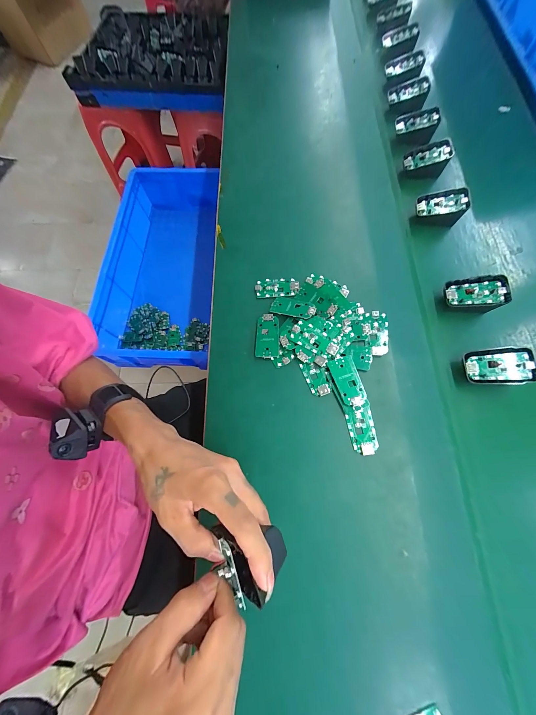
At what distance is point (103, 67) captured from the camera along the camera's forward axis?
0.904 meters

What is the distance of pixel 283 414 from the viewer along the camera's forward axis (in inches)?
12.94

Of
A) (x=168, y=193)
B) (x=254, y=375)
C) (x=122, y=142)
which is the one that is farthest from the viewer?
(x=122, y=142)

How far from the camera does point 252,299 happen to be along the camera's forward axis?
1.270ft

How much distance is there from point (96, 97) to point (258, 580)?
1.515 m

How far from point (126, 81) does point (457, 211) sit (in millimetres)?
1218

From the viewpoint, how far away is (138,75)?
3.060 ft

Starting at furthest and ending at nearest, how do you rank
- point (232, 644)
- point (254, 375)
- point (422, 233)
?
1. point (422, 233)
2. point (254, 375)
3. point (232, 644)

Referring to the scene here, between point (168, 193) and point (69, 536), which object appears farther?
point (168, 193)

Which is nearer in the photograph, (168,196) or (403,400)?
(403,400)

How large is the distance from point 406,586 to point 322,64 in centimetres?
93.3

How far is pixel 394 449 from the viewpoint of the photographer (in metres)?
0.304

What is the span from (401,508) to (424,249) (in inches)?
15.16

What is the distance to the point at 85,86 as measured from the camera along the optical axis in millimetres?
946

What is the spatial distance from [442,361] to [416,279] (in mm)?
141

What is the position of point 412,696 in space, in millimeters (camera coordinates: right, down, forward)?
(134, 314, 238)

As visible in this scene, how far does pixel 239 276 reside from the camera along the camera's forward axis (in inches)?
16.58

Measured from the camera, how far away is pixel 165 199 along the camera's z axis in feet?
3.098

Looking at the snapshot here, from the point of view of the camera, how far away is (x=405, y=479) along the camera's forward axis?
29.1 centimetres

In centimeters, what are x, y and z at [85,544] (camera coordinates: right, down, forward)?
(-23.2, 23.8, 32.7)

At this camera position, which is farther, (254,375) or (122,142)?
(122,142)

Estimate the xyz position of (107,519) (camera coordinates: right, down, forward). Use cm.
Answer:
(-21.5, 21.7, 34.5)

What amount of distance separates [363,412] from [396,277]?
9.39 inches
